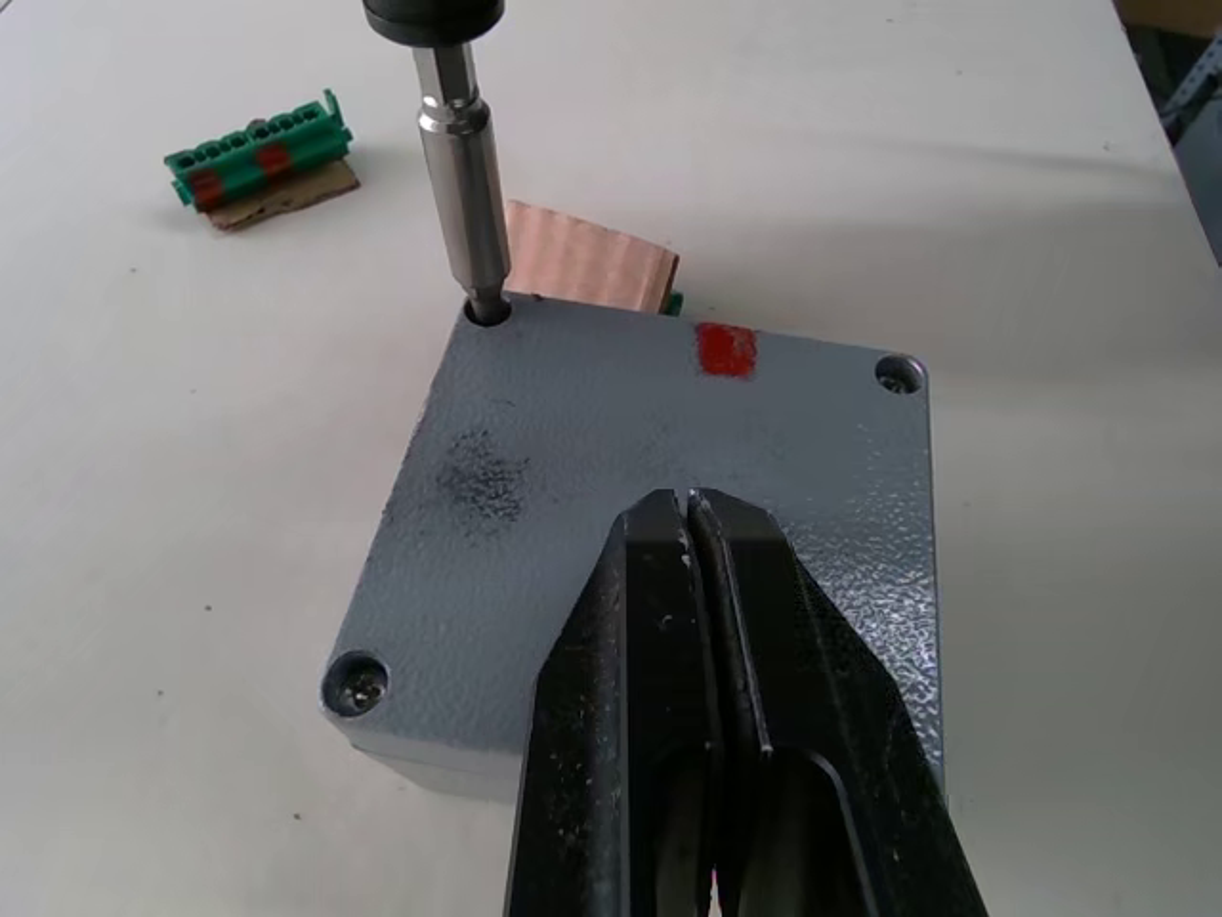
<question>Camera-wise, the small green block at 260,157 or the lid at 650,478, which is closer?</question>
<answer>The lid is closest.</answer>
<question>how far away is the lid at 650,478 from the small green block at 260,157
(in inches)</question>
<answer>That's roughly 6.5 inches.</answer>
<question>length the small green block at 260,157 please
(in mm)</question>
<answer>I'd put the small green block at 260,157 at 49 millimeters.</answer>
